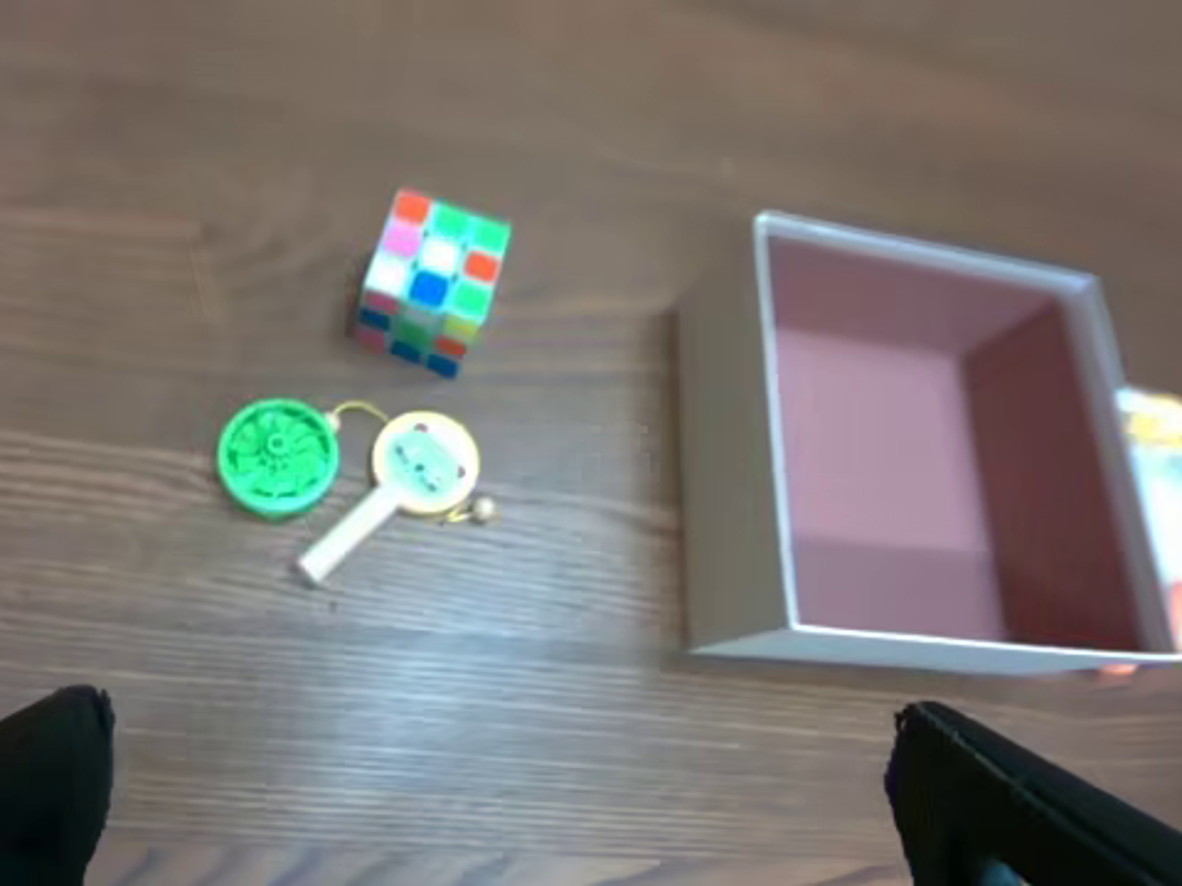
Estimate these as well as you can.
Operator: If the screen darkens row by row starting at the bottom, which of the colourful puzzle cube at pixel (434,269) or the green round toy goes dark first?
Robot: the green round toy
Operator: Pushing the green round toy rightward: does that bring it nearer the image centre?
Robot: yes
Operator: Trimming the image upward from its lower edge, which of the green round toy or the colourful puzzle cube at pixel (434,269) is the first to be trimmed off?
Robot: the green round toy
